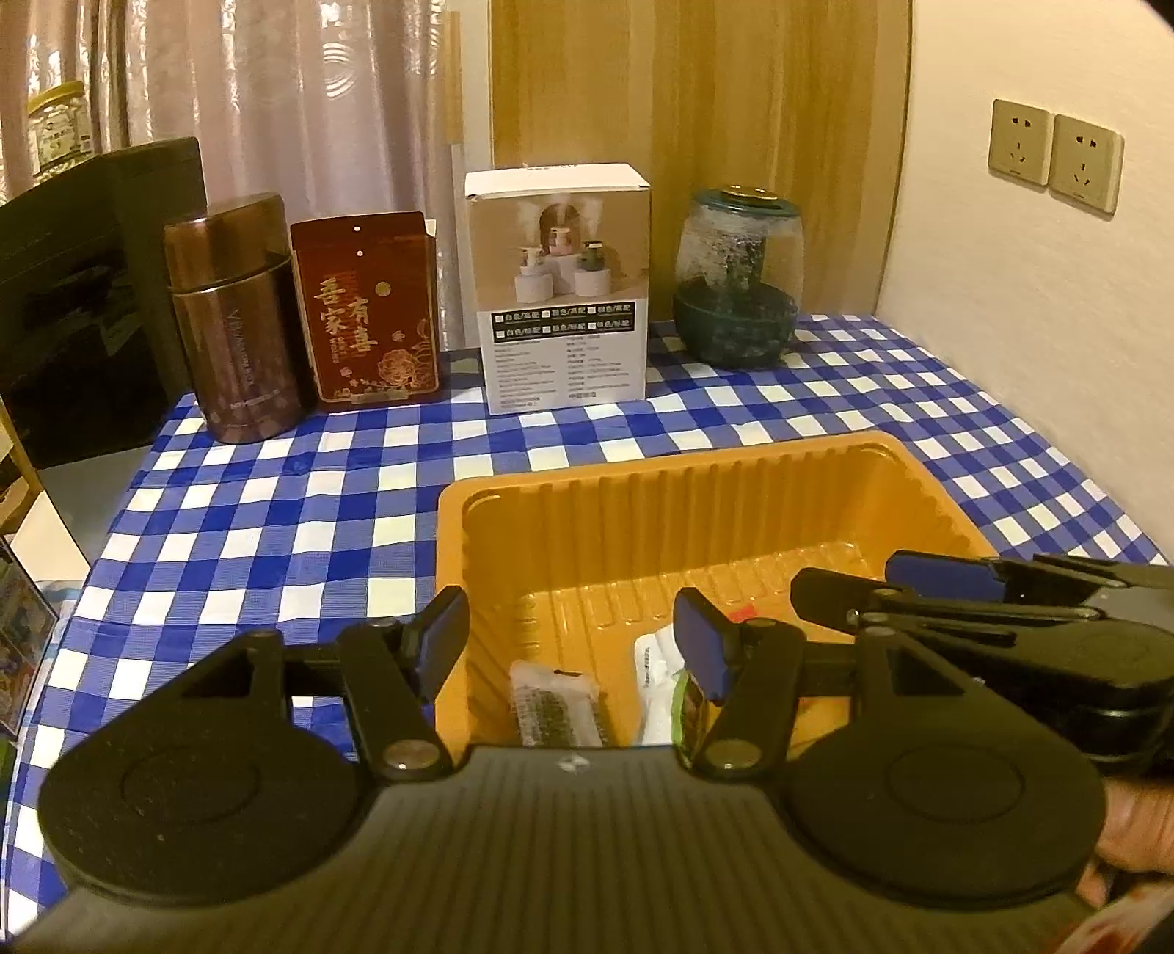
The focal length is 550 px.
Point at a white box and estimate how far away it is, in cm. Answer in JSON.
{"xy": [560, 236], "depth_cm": 36.9}
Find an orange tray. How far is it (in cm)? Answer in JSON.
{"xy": [569, 564], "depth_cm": 29.7}
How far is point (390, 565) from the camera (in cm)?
31.1
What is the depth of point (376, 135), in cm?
104.9
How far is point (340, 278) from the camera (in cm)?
38.0
